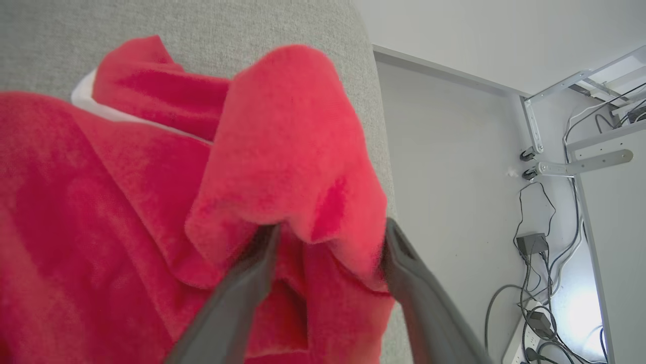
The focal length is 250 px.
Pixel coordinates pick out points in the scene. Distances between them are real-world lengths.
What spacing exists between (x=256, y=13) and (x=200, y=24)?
56 millimetres

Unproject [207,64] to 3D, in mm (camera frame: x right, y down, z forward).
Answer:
(-85, -86, 182)

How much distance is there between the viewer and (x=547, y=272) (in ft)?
2.715

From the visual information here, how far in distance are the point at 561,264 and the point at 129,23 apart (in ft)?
4.172

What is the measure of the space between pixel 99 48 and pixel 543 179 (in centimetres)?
123.5

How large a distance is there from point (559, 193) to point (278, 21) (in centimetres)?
117.5

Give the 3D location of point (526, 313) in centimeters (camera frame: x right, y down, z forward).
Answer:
(62.6, 40.5, 74.0)

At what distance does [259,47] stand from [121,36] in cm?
9.6

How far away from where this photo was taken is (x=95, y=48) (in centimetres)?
15.0

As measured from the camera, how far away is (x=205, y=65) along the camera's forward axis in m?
0.180

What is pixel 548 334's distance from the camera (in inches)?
29.79

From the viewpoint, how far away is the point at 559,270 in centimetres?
84.9

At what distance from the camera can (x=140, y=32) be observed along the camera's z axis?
16.6 centimetres

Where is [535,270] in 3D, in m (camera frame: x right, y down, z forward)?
(0.707, 0.295, 0.804)

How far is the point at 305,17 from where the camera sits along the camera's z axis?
250mm

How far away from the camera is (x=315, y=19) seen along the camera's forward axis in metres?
0.254

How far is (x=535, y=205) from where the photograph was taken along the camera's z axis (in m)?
0.886

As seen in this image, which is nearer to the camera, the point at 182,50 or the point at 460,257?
the point at 182,50

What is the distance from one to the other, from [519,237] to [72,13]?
1.112 m
